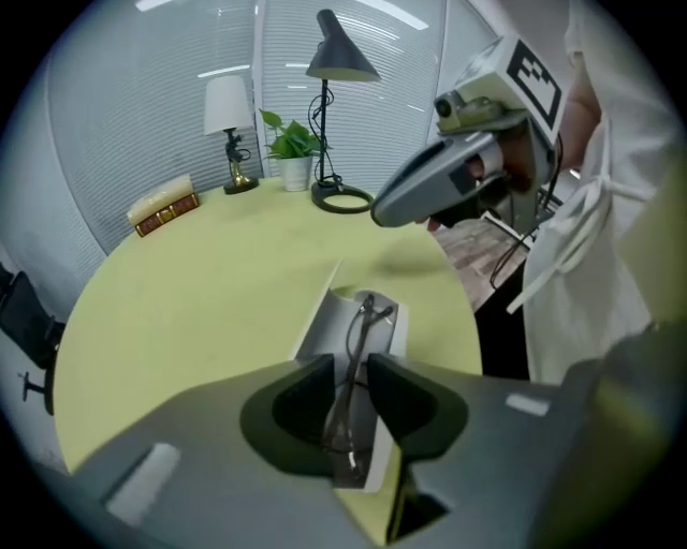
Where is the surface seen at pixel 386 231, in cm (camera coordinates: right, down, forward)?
(7.9, -8.3, 30.0)

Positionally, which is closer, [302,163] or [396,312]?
[396,312]

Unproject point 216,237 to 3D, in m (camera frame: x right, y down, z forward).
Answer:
(-0.259, -0.073, 0.269)

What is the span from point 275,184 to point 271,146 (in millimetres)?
155

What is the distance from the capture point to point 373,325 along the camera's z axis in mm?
159

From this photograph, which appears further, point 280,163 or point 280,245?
point 280,163

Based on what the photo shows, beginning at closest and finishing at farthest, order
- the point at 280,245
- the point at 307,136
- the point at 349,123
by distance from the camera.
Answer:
the point at 280,245, the point at 307,136, the point at 349,123

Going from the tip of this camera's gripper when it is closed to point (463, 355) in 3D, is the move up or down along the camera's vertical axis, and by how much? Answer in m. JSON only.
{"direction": "down", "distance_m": 0.034}

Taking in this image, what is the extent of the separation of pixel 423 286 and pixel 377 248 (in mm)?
97

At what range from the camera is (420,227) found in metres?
0.323

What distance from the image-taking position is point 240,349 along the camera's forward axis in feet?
0.452

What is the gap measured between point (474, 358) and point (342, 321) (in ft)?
0.500

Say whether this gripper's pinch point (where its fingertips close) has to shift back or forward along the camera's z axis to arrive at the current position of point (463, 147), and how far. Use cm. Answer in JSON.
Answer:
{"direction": "back", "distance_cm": 3.1}

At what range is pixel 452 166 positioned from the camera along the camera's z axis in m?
0.081

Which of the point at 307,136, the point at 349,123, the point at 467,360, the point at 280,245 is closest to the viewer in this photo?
the point at 467,360

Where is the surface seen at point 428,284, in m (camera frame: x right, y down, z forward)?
(0.115, 0.015, 0.210)

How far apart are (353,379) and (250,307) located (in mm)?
137

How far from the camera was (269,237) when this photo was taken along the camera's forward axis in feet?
0.882

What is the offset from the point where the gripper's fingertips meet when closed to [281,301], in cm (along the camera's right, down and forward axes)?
(-8.3, -2.1, 7.0)

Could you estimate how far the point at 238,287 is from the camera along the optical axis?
0.190m

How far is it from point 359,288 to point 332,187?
0.344m

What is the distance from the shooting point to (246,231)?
0.930 feet

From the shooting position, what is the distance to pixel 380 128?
0.763m

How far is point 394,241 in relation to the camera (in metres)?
0.276

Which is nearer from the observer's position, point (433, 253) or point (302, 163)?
point (433, 253)

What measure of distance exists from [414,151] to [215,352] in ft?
4.737

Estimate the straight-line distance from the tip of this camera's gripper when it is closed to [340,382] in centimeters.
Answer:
4.4
